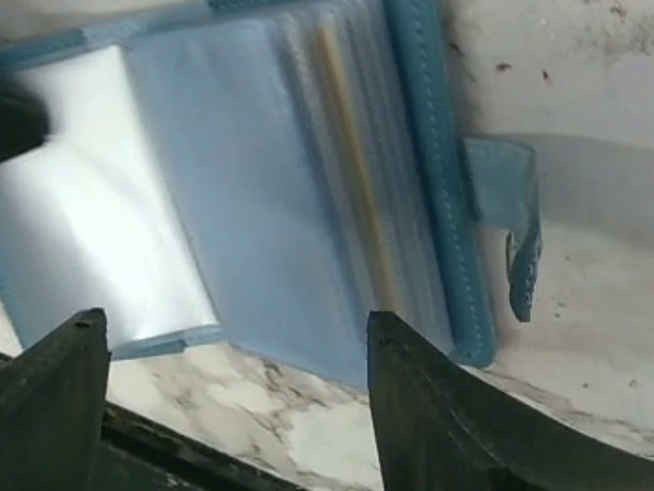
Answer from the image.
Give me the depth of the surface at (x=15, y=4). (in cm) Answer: 21.2cm
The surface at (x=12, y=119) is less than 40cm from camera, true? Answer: Yes
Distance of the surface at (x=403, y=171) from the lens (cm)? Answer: 17.1cm
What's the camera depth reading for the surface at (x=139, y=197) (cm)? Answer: 20.9cm
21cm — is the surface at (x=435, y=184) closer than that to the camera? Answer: Yes
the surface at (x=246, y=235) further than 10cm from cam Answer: Yes
